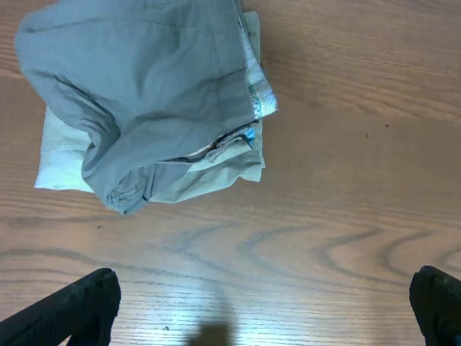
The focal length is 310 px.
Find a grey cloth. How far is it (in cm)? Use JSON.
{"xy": [133, 63], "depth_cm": 38.6}
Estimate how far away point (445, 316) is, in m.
0.08
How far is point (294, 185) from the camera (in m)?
0.46
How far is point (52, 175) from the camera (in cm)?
38.4
